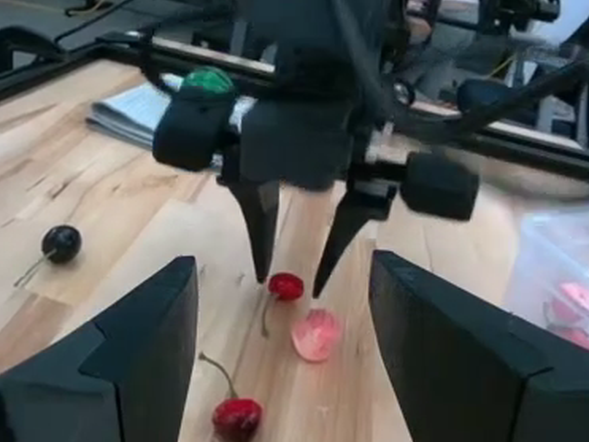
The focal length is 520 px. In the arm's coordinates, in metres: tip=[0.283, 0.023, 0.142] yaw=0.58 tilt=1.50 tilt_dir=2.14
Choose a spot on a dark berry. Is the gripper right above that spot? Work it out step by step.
Dark berry: pixel (62, 244)
Going straight down, the gripper lands: below the image
Gap right in the image ≈ -0.097 m
Gap up in the image ≈ 0.190 m
Image right, in the arm's axes = (cos(yaw), sin(yaw)) = (cos(0.58), sin(0.58)) = (0.836, 0.548)
Image up, in the arm's axes = (-sin(yaw), cos(yaw)) = (-0.548, 0.836)
Move = gap right × image right + gap up × image up = -0.097 × (0.836, 0.548) + 0.190 × (-0.548, 0.836) = (-0.185, 0.106) m
Target = tip + move = (0.283, 0.023) + (-0.185, 0.106) = (0.098, 0.129) m
Distance to move = √((-0.185)² + 0.106²) = 0.213 m
Lined up (within 0.02 m)? 0.213 ≥ 0.02, so no
